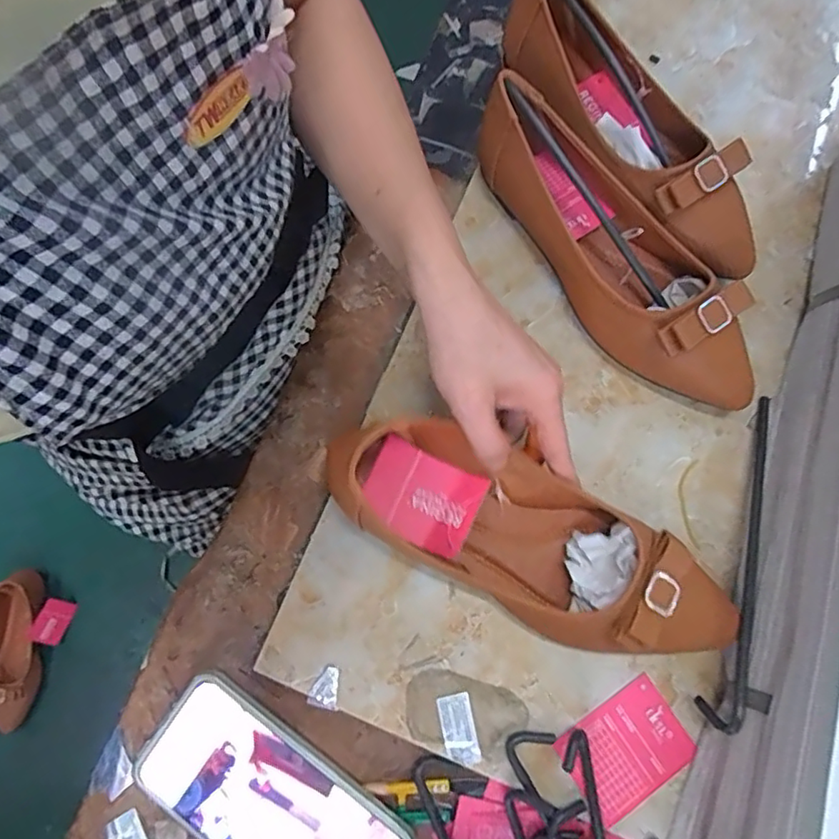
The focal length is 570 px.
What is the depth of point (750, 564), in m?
0.350
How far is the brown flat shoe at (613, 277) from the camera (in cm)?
38.8
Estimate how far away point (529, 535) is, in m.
0.307
